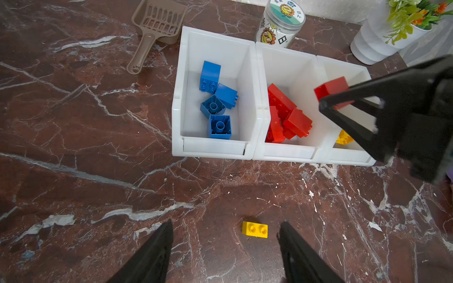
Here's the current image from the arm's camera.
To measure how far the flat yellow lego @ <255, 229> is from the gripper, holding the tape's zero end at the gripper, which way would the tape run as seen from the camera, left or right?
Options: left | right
right

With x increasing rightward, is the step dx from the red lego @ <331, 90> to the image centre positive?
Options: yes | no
no

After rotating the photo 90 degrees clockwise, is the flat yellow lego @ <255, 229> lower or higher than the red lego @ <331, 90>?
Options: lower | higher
higher

